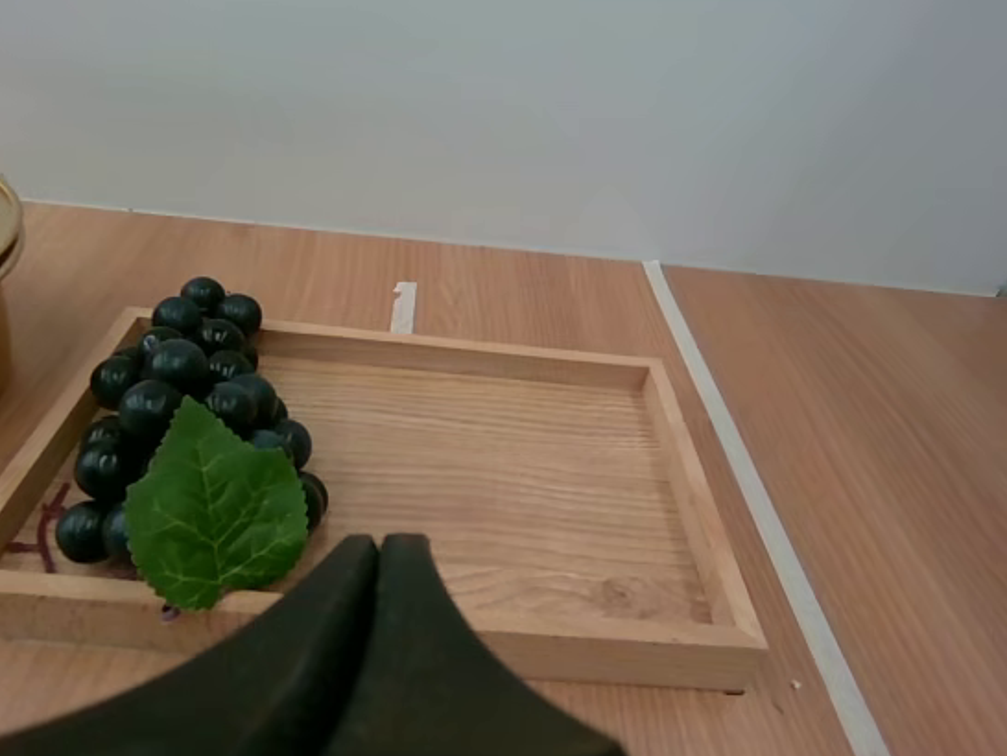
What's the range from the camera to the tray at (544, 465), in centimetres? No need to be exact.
31 centimetres
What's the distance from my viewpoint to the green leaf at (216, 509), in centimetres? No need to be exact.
22 centimetres
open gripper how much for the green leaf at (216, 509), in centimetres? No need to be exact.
5 centimetres
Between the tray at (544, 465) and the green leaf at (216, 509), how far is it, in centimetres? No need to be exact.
14 centimetres
